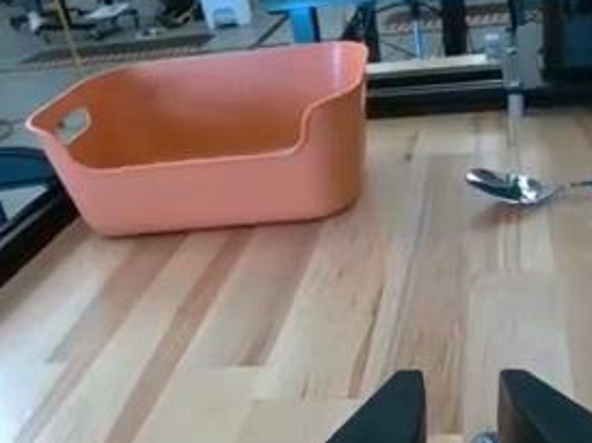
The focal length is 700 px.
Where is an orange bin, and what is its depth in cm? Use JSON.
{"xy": [217, 139], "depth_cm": 53.3}
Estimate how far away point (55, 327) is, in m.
0.367
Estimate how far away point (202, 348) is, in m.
0.334
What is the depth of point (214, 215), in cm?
42.9
